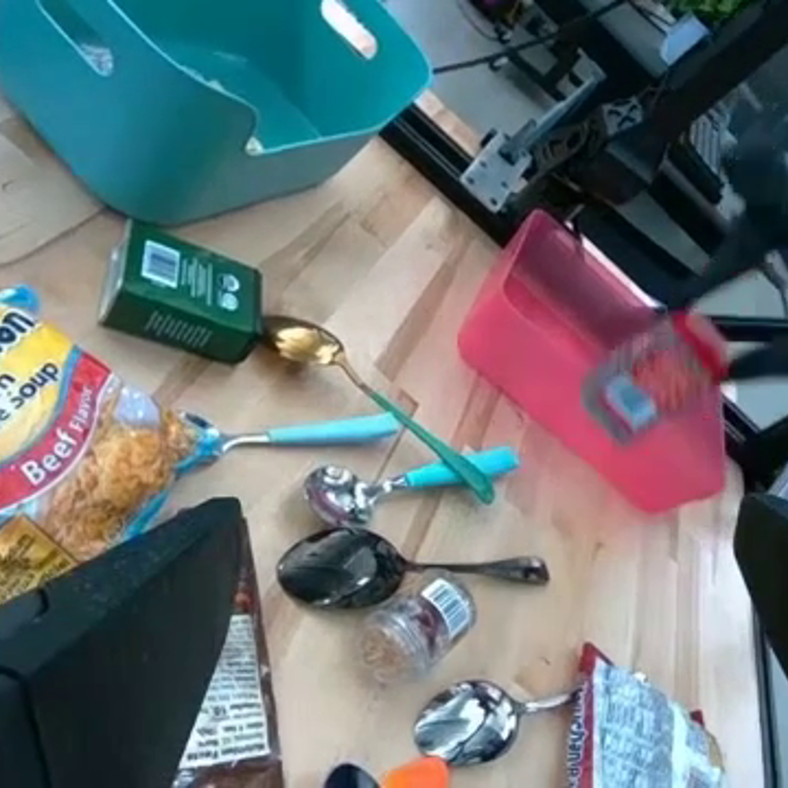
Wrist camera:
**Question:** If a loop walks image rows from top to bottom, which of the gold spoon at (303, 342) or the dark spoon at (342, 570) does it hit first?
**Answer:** the gold spoon

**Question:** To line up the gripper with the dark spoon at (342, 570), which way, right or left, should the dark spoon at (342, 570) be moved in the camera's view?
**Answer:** right

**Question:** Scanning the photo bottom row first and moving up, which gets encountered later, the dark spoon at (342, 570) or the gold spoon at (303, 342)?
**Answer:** the gold spoon

